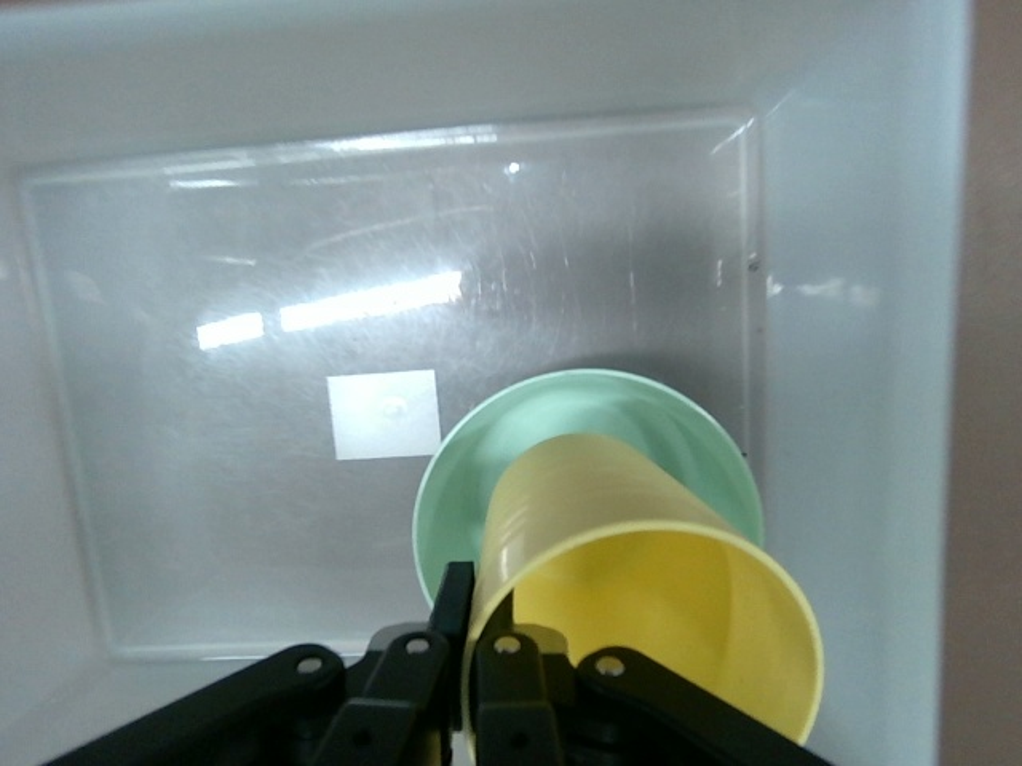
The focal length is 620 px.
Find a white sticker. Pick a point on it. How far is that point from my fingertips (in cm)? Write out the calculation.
Where the fingertips would meet: pixel (477, 623), depth ≈ 16.4 cm
White sticker: pixel (385, 414), depth ≈ 25.7 cm
Ahead = object depth - fingertip depth = 25.7 - 16.4 = 9.3 cm
Right of the fingertips ≈ -4.4 cm
Down from the fingertips ≈ -5.2 cm
Distance = √(ahead² + right² + down²) = √(9.3² + (-4.4)² + (-5.2)²) = 11.5 cm
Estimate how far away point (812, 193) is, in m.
0.20
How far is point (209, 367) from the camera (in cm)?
25.8
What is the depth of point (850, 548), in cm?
23.2
